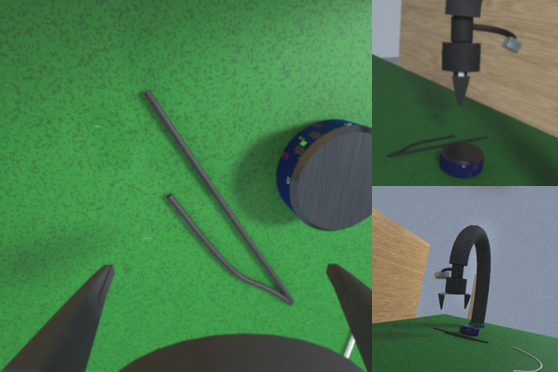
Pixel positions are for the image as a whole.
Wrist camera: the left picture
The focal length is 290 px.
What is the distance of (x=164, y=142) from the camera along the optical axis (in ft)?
0.717

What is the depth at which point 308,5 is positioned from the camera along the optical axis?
0.628 ft

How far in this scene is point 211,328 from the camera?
0.295 m

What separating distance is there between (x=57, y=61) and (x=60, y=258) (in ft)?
0.498

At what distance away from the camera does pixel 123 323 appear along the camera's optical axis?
0.922 feet

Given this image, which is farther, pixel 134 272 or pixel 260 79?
pixel 134 272

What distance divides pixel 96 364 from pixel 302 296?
0.220 m

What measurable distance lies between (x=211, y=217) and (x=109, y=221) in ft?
0.275

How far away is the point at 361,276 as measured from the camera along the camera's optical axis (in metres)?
0.289

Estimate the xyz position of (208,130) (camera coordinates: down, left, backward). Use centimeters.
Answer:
(-4.2, -1.7, -21.8)

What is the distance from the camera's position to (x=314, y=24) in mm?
196

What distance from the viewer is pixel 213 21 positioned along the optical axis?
191mm

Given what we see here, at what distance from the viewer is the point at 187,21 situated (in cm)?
19.0

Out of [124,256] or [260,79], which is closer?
[260,79]

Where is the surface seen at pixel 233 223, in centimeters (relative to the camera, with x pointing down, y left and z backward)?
(3.2, -4.1, -24.5)

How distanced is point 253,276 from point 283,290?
0.035 meters
